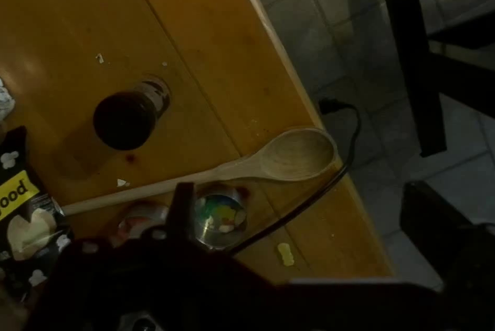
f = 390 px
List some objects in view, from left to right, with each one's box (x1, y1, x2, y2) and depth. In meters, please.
- wooden spoon: [64, 128, 337, 215]; 0.379 m
- dark brown bottle: [93, 75, 170, 151]; 0.280 m
- small yellow object: [277, 243, 294, 267]; 0.430 m

